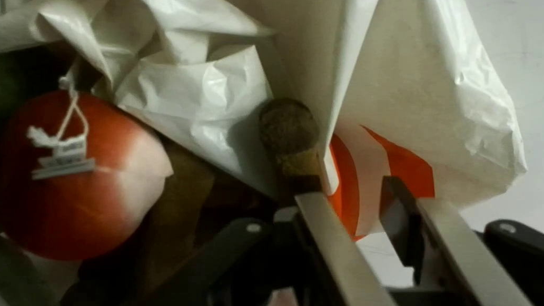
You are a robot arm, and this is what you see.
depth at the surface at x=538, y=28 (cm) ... 18.9
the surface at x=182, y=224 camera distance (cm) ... 17.5
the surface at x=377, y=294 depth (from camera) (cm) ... 8.2
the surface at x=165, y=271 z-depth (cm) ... 17.7
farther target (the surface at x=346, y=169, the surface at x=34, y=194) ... surface at x=346, y=169
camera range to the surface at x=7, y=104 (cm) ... 17.3
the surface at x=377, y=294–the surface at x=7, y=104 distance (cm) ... 17.4
